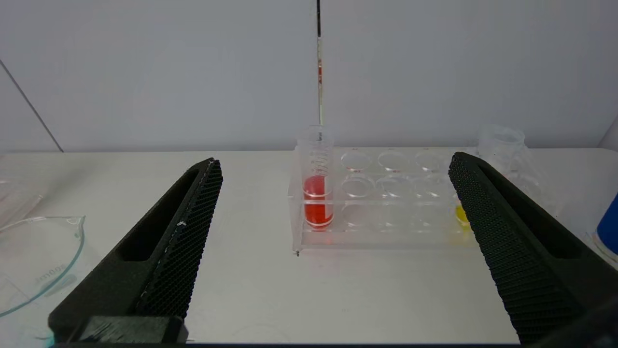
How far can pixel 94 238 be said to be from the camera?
337 millimetres

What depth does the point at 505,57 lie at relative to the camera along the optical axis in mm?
373

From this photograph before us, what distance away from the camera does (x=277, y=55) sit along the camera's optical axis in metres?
0.378

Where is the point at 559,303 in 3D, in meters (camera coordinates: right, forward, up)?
(0.055, 0.069, -0.028)

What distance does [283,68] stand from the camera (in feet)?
1.274

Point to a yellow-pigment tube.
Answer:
(461,213)

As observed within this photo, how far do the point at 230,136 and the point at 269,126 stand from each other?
60 mm

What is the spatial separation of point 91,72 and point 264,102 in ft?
0.726

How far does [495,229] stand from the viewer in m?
0.094

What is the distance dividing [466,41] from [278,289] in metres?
0.342

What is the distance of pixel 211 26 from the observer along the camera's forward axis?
359mm

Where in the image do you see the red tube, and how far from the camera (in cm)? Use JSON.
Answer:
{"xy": [316, 193], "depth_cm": 27.8}

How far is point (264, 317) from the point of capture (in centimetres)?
26.3

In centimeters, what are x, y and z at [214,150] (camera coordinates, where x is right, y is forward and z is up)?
(-14.4, 46.7, 4.2)

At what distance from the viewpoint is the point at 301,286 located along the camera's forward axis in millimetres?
284

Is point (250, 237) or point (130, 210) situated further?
point (130, 210)

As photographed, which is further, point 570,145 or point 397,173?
point 570,145

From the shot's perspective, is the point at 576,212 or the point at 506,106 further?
the point at 506,106

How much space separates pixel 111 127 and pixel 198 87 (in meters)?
0.154
